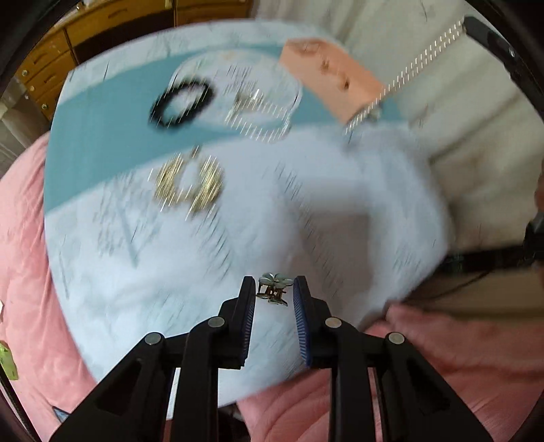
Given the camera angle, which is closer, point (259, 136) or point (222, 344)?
point (222, 344)

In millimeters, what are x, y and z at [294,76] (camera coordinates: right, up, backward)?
(38, 245, -267)

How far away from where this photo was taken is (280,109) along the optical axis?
25.4cm

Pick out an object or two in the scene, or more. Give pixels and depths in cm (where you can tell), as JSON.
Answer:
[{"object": "small flower hair clip", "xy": [274, 289]}, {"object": "table", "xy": [143, 272], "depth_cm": 18.0}]

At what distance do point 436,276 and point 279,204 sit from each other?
29.7 centimetres

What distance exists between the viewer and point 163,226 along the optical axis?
0.193 metres

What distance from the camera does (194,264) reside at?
0.637 feet

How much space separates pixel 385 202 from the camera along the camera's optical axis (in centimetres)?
26.6

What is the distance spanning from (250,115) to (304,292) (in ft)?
0.760

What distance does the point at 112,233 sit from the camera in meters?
0.177

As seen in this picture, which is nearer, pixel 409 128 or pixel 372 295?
pixel 372 295

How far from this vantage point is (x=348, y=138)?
27.2cm

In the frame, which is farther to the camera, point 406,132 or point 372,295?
point 406,132

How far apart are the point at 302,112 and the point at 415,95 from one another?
0.924ft

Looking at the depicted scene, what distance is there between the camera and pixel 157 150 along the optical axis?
20.4cm

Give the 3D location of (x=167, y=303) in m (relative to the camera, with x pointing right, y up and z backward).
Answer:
(-0.103, -0.072, -0.180)

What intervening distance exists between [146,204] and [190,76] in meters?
0.207

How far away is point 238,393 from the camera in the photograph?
0.177 metres
